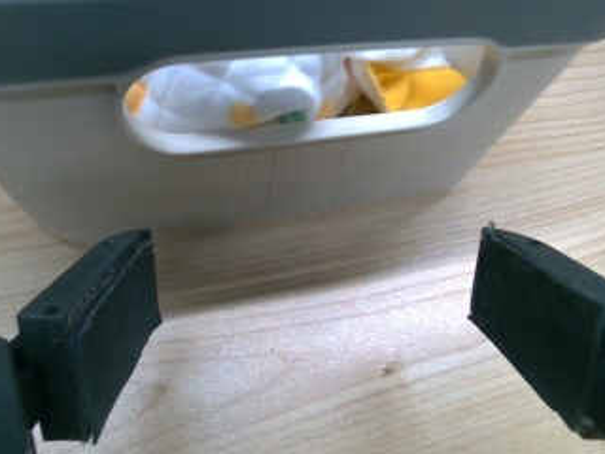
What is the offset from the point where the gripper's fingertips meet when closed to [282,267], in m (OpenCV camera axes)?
(-0.008, 0.007, 0.029)

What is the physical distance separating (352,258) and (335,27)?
0.088m

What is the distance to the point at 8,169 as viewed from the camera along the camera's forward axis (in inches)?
3.71

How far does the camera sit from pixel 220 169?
110mm

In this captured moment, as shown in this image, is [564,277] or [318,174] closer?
[564,277]

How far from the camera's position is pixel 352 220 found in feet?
0.518

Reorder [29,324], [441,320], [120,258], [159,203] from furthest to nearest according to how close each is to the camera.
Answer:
[441,320], [159,203], [120,258], [29,324]

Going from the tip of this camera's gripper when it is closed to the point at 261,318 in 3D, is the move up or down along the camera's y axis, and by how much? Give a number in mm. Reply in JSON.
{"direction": "down", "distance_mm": 22}

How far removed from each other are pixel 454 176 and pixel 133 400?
13.3 cm

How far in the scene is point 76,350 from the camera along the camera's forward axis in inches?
2.41

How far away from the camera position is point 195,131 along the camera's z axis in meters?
0.098

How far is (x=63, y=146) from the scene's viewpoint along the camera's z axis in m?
0.089

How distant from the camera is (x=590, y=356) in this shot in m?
0.069

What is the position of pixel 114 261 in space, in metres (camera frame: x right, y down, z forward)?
(-0.037, 0.007, 0.077)

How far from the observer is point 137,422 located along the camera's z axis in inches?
4.37

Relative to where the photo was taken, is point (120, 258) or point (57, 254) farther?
point (57, 254)

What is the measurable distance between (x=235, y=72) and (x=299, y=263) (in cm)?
7.5

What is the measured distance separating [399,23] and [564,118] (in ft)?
0.548

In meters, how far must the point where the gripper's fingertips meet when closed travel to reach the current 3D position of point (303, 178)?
0.025

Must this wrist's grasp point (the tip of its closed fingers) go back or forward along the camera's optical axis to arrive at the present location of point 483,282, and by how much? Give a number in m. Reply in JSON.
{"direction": "back", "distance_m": 0.017}

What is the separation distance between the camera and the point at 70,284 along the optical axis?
6.9cm

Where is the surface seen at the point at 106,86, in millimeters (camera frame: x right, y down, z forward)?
(-38, -27, 76)

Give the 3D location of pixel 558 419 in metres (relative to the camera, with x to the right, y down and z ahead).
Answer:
(0.078, 0.059, 0.130)

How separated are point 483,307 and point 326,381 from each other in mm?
53

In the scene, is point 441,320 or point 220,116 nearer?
point 220,116

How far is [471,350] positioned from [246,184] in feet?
0.297

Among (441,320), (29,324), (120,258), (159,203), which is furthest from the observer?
(441,320)
